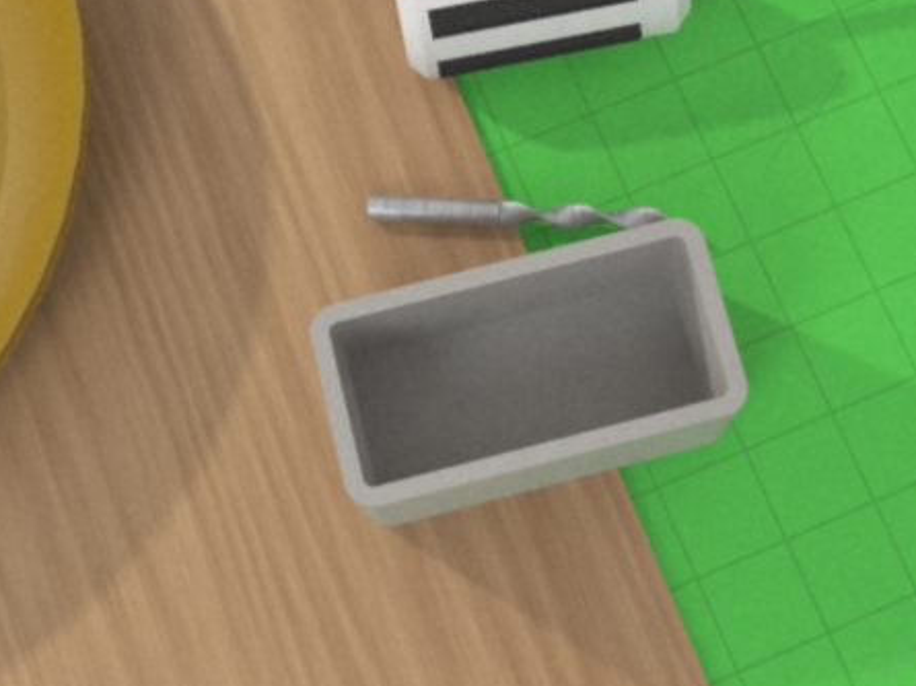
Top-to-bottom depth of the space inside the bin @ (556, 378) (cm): 3
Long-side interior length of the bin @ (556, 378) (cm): 6
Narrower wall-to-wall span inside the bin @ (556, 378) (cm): 3
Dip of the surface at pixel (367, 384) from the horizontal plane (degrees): 1
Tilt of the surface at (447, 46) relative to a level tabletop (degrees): 53
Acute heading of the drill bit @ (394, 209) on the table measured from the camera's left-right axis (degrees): 3
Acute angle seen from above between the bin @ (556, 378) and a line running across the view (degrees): 14
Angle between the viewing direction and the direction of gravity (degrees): 12
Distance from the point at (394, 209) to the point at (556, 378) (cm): 4
